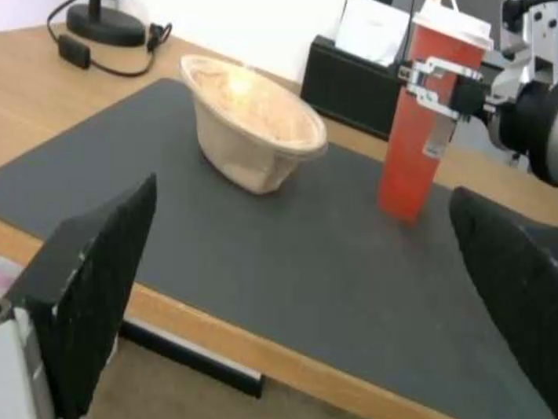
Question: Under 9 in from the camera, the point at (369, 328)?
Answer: No

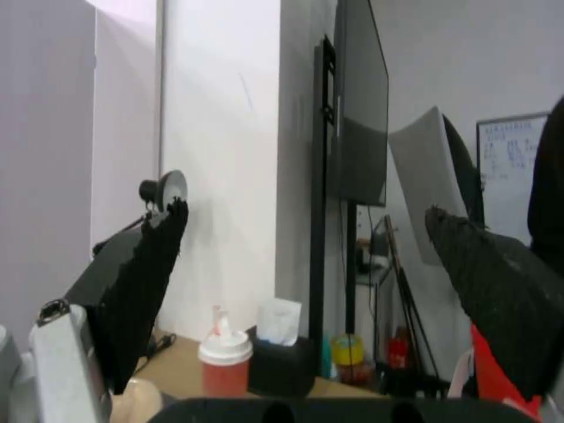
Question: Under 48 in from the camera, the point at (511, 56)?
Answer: No

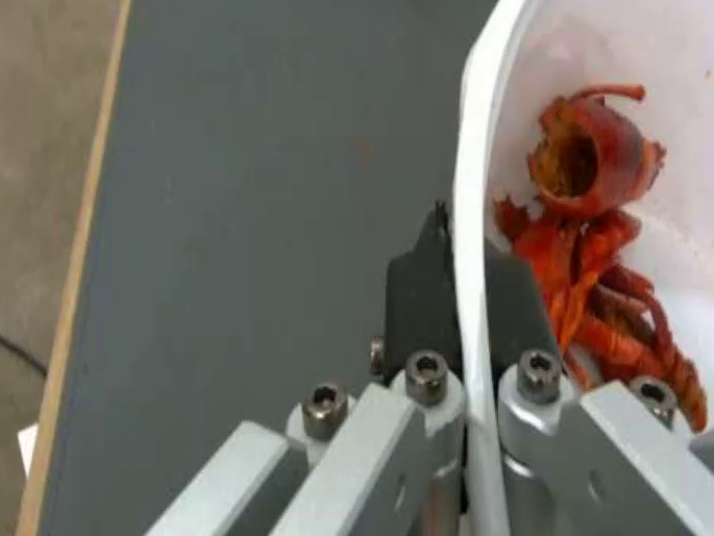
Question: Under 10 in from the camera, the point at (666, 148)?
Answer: Yes

